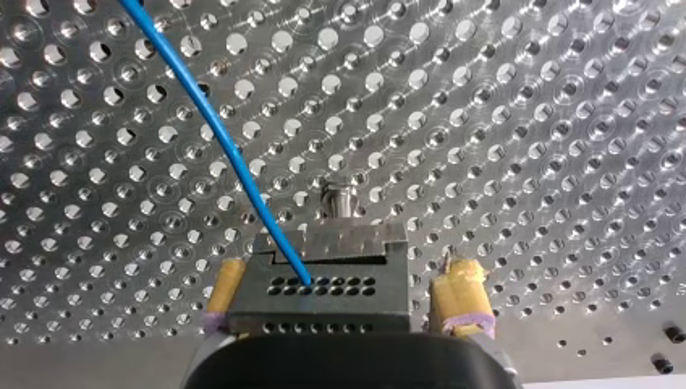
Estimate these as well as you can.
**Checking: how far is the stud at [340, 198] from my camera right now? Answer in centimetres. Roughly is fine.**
25cm

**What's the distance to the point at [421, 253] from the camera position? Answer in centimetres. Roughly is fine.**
27cm

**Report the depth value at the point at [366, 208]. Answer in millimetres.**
258mm

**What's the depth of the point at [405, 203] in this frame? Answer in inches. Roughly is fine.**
10in

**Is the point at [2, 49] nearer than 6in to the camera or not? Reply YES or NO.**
NO

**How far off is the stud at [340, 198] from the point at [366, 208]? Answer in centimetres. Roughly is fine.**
2cm

